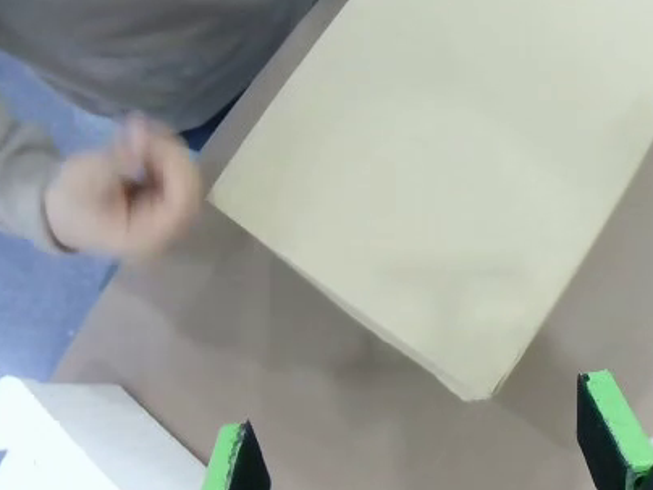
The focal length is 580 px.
The surface at (648, 112) lies at roughly 31.4cm from the camera.
The surface at (640, 304) has a depth from the camera of 40.9cm.
In the comparison between the surface at (254, 207) and the surface at (178, 385), the closer to the camera is the surface at (254, 207).
The distance from the camera to the surface at (223, 57) comes out to 54.4cm.
The surface at (26, 84) appears at a camera distance of 163.2cm.
The picture puts the surface at (412, 363) at a depth of 44.1cm.
